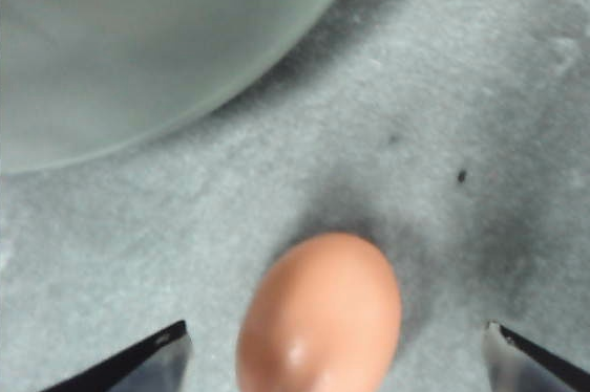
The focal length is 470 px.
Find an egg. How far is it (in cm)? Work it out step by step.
Pixel: (319, 334)
Endpoints: (248, 308), (388, 368)
Size in pixels = sqrt((388 - 248)^2 + (368 - 308)^2) = 152 px
Real size: about 4.2 cm
Depth = focal length * real size / size in pixels = 470 * 4.2 / 152 = 13.0 cm
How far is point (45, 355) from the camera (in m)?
0.171
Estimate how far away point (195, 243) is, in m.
0.162
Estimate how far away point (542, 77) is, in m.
0.144
